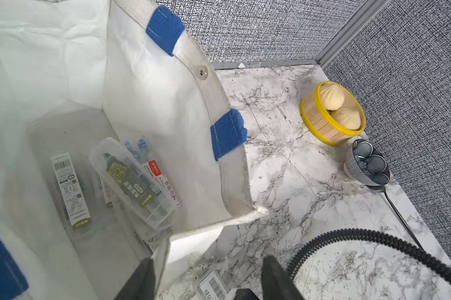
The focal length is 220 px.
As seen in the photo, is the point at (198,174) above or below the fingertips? In the photo, the point at (198,174) is above the fingertips.
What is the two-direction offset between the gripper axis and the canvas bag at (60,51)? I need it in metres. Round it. It needs 0.17 meters to the left and 0.06 meters up.
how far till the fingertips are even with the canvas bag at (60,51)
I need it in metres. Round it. 0.22 meters.
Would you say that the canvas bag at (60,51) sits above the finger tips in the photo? Yes.
